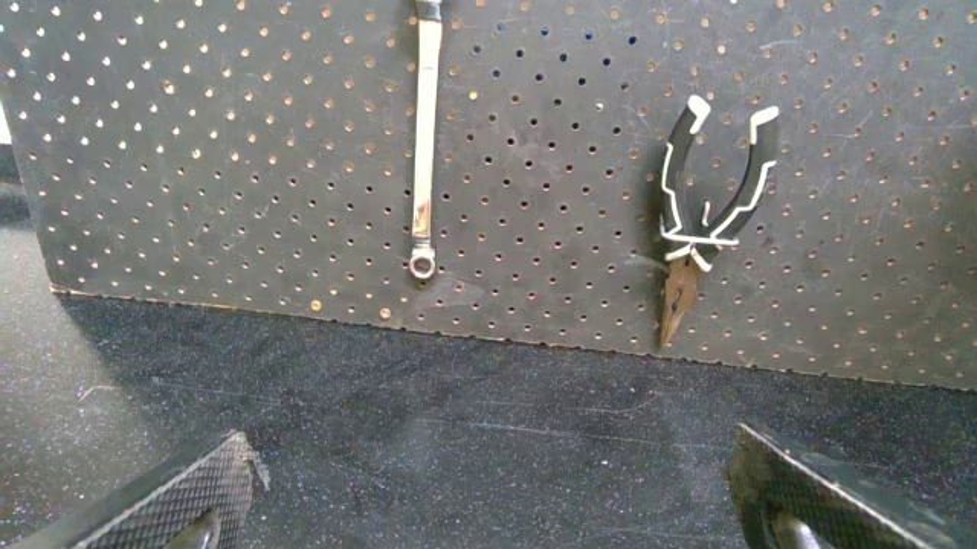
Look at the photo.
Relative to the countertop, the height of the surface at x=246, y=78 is 6.5 inches.
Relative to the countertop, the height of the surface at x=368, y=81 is 6.7 inches.
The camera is 9.0 inches above the countertop.
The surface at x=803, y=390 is 0.0 inches above the countertop.
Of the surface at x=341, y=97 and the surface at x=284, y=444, the surface at x=284, y=444 is lower.
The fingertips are 5.8 inches off the countertop.
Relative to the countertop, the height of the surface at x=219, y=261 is 1.6 inches.
